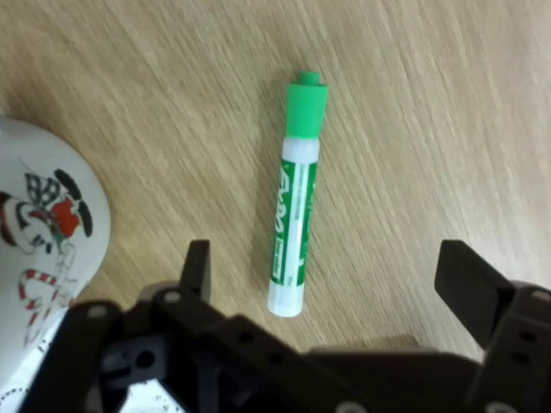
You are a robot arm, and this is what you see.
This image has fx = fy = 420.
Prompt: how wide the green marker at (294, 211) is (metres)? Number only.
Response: 0.016

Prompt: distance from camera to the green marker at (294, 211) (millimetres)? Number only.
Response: 184

